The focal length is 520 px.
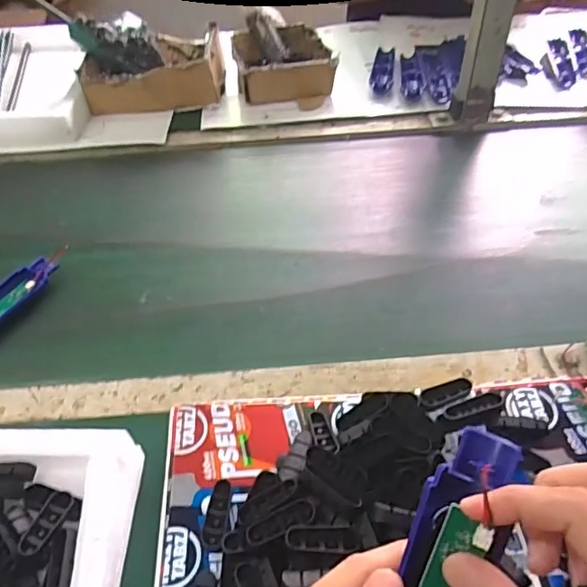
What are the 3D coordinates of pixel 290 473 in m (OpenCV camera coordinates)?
(-0.002, 0.133, 0.387)

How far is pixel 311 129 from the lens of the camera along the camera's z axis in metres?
0.799

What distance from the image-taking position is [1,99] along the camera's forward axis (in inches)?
33.82

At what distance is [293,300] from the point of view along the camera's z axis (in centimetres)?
55.5

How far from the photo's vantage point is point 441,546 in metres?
0.225

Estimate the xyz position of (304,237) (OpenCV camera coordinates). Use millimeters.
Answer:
(14, -69, 641)

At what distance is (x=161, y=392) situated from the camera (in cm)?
47.5

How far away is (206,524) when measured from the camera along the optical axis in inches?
14.73

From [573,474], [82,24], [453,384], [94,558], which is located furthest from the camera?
[82,24]

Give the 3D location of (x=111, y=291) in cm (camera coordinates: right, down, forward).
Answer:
(-19.6, -0.2, 55.9)

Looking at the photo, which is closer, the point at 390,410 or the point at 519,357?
the point at 390,410

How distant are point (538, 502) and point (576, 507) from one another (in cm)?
1.3

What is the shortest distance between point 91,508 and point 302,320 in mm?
265

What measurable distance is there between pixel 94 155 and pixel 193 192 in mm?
186

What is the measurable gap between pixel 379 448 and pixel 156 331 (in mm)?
259

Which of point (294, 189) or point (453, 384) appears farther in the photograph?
point (294, 189)

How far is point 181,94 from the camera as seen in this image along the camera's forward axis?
2.681 feet

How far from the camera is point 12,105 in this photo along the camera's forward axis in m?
0.855

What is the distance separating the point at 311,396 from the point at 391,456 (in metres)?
0.093

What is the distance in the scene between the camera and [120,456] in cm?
38.8

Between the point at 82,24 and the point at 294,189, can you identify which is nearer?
the point at 294,189

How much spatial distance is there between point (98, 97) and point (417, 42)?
0.591m

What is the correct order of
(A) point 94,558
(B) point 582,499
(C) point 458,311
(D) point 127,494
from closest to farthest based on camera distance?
(B) point 582,499 < (A) point 94,558 < (D) point 127,494 < (C) point 458,311
